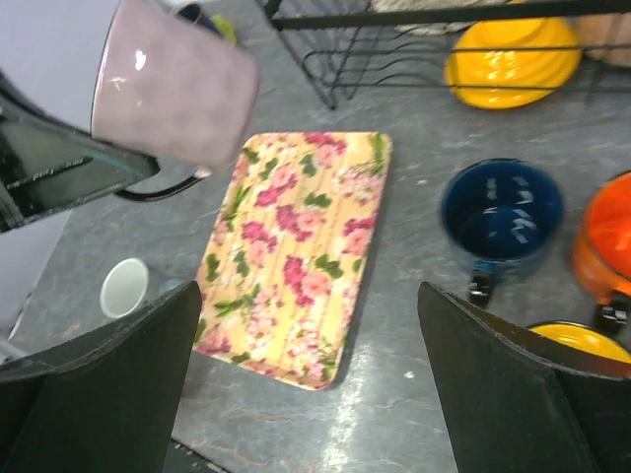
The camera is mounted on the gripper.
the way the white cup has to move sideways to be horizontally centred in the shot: right.
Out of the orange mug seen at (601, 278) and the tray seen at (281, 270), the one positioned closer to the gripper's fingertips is the orange mug.
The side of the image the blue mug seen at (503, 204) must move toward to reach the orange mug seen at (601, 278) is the right.
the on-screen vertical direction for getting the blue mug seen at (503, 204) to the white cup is down
